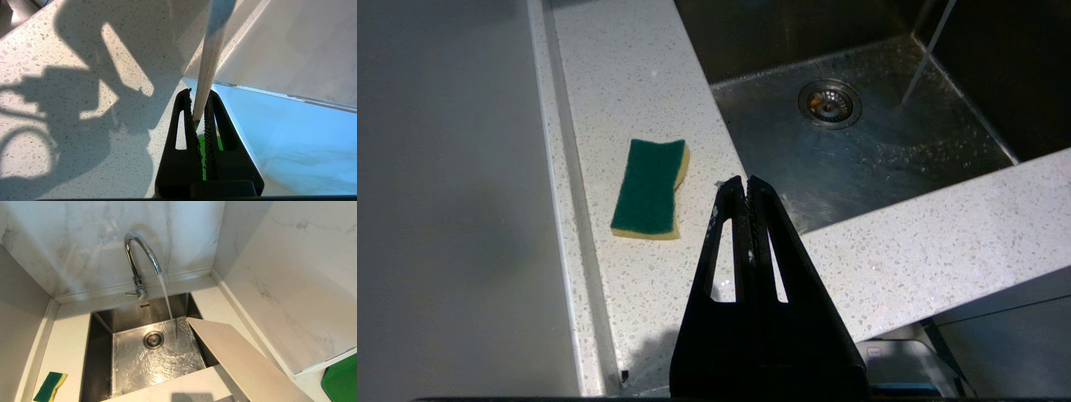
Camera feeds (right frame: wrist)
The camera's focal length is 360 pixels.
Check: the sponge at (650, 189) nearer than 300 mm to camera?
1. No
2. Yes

1. No

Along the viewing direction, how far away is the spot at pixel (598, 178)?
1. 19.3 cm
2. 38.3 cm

2. 38.3 cm

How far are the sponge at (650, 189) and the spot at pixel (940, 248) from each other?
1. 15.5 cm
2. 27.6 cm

2. 27.6 cm

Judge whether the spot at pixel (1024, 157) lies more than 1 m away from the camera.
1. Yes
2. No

2. No

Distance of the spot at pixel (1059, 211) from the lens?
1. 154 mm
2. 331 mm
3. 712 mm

2. 331 mm

